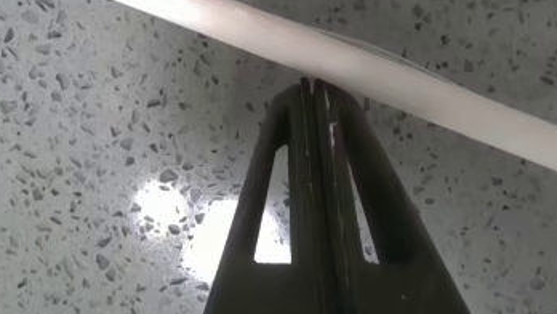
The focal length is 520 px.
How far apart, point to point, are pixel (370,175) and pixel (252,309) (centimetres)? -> 3 cm
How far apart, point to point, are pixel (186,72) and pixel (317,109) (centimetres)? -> 6 cm
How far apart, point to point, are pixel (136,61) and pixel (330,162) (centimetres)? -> 9 cm
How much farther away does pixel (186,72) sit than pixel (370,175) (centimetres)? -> 6 cm
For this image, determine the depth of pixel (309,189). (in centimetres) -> 9 cm
